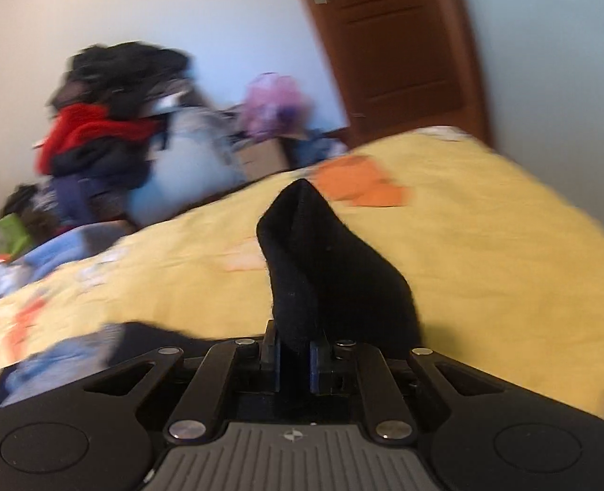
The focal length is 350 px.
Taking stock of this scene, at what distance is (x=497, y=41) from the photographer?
73.1 centimetres

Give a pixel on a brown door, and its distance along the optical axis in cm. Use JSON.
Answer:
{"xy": [391, 23], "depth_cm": 171.8}

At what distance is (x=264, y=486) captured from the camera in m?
0.043

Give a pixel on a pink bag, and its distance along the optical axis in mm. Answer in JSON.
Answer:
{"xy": [272, 104], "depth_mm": 1718}

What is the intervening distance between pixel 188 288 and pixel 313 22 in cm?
189.8

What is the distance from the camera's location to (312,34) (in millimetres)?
1794

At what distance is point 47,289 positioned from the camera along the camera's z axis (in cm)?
52.2

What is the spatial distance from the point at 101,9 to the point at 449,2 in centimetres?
197.8

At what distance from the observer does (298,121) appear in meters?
1.884

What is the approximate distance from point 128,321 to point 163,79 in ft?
5.585

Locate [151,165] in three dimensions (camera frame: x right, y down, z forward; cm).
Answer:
(-72.6, -38.9, 156.1)

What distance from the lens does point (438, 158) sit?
0.390m

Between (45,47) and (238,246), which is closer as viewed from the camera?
(238,246)

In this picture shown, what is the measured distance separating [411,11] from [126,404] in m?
2.255

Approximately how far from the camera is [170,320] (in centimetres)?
33.8

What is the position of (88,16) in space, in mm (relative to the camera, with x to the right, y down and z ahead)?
(-1327, -1444, 1542)

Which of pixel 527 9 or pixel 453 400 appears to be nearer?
pixel 453 400

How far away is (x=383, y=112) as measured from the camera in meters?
2.021
